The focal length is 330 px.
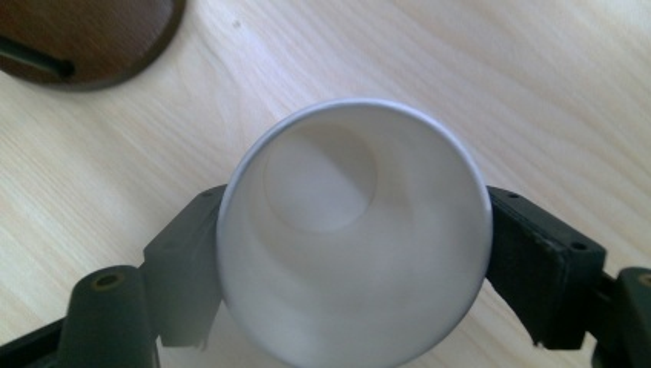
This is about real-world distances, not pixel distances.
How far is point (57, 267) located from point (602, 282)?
0.213 metres

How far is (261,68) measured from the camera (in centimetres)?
16.7

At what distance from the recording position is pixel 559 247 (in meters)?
0.065

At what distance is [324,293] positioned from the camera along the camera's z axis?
101mm

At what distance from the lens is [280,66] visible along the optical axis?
16.7 centimetres

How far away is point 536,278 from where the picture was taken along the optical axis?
0.070 meters

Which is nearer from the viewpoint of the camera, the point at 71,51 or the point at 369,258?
the point at 369,258

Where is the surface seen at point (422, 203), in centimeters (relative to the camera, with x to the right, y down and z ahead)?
(3.1, 0.6, 10.6)

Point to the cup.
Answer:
[353,230]

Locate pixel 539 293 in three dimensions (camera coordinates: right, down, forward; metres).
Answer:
(0.045, 0.023, 0.069)

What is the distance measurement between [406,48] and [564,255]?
0.438 feet

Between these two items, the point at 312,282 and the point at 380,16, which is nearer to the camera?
the point at 312,282

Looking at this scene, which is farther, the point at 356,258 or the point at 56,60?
the point at 56,60

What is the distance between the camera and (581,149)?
0.172 m

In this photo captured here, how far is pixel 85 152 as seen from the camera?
0.164 m

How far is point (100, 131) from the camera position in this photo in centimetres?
16.4

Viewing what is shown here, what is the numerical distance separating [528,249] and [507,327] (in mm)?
126

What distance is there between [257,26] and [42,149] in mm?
122
